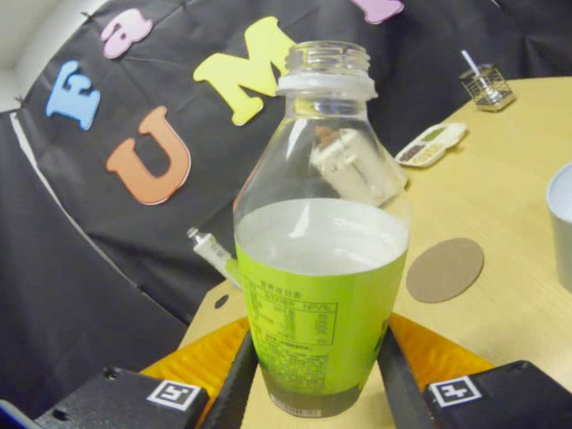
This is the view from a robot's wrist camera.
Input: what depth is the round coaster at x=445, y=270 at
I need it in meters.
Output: 0.258
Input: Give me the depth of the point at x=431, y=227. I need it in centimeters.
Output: 34.5
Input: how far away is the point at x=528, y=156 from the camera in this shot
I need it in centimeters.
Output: 28.2
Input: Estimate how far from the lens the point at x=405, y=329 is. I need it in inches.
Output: 4.3
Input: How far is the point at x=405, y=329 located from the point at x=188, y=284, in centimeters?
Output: 88.2
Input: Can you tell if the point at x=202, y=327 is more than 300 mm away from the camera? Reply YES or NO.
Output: YES
